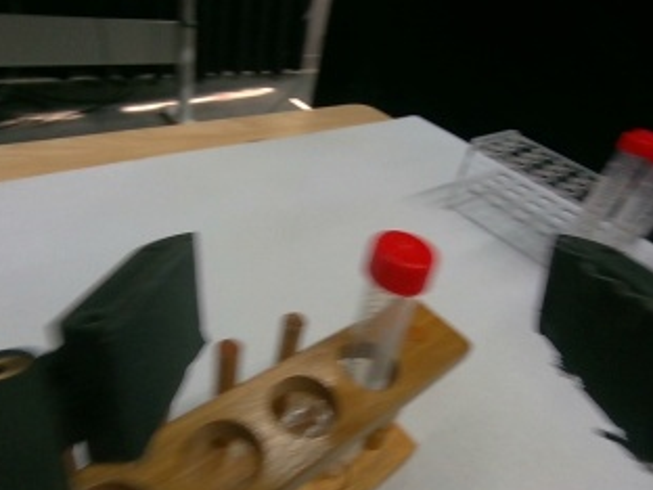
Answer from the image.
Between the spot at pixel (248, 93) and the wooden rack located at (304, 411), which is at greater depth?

The spot at pixel (248, 93)

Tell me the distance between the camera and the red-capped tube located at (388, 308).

About 5.4 inches

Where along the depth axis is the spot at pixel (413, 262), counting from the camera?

About 5.2 inches

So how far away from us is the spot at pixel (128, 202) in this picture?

About 13.7 inches

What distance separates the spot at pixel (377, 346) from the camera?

About 5.8 inches

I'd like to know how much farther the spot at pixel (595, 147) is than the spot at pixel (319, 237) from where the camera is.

About 23.0 inches

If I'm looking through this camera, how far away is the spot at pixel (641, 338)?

About 2.7 inches

